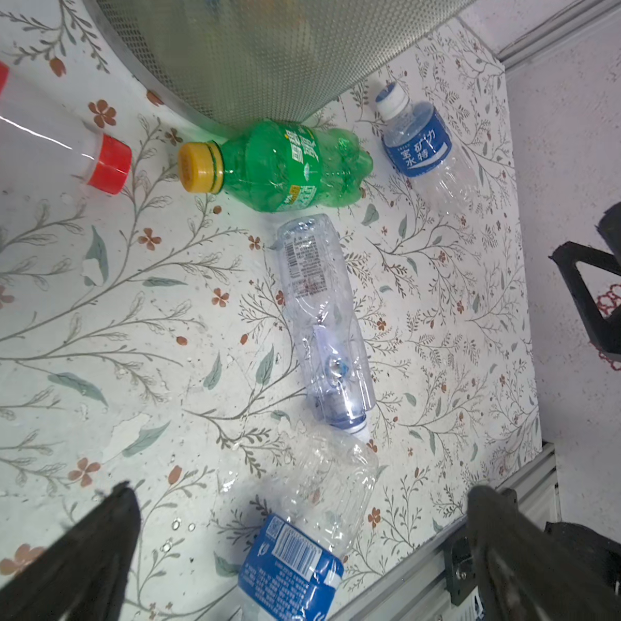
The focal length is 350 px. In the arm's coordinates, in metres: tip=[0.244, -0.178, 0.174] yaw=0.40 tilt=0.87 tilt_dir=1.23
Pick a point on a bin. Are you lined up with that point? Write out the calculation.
Bin: pixel (275, 52)
Spot straight below the gripper: (148, 419)
Error right in the picture: about 0.029 m
Error up in the picture: about 0.194 m
Picture right, in the arm's axes = (cos(yaw), sin(yaw)) = (cos(0.40), sin(0.40)) = (0.921, 0.389)
Picture up, in the arm's axes = (-sin(yaw), cos(yaw)) = (-0.389, 0.921)
Move = error right * picture right + error up * picture up = 0.029 * (0.921, 0.389) + 0.194 * (-0.389, 0.921) = (-0.049, 0.190) m
New position = tip + move = (0.244, -0.178) + (-0.049, 0.190) = (0.195, 0.012) m
Distance to move = sqrt((-0.049)^2 + 0.190^2) = 0.196 m
Lined up (within 0.02 m)? 0.196 >= 0.02, so no
